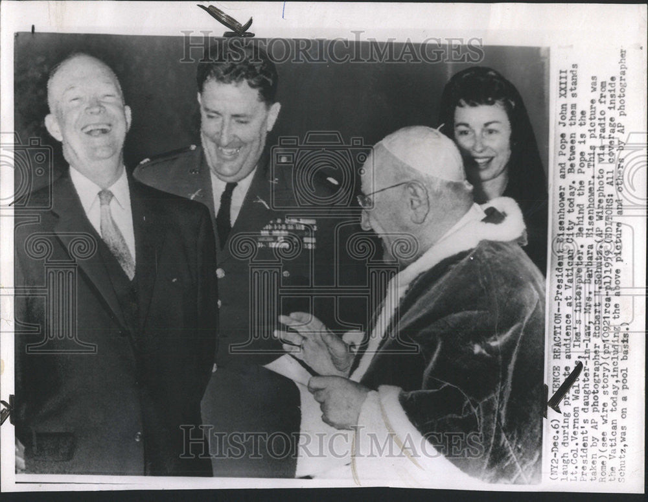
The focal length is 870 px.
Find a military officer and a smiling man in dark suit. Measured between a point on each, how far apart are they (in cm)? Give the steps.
Military officer: at (257, 253), depth: about 168.1 cm
Smiling man in dark suit: at (109, 300), depth: about 167.6 cm
Gap across the image: about 30.1 cm
Depth gap = 168.1 - 167.6 = 0.5 cm
Distance = sqrt(gap across the image^2 + depth gap^2) = sqrt(30.1^2 + 0.5^2) = 30.1 cm
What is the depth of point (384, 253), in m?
1.684
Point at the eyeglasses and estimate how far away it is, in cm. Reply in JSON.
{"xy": [367, 201], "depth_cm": 168.3}
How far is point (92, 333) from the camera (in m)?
1.677
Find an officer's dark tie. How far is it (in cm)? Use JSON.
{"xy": [225, 214], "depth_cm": 168.4}
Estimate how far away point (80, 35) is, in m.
1.678
